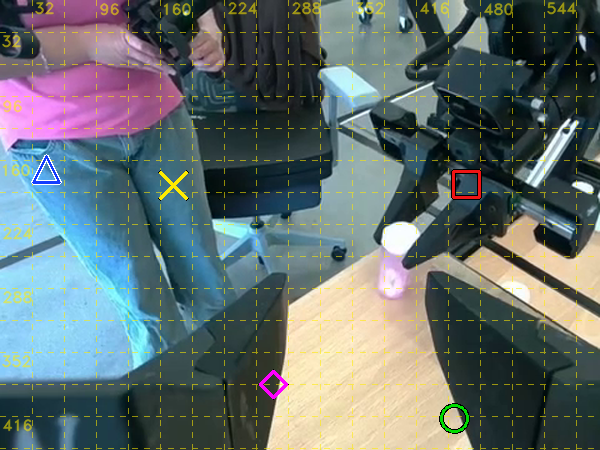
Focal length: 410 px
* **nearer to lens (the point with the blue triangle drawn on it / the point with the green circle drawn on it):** the point with the green circle drawn on it
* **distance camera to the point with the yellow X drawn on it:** 92.8 cm
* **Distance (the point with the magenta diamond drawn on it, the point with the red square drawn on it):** 22.7 cm
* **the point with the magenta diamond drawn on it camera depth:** 8.6 cm
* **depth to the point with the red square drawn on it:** 26.8 cm
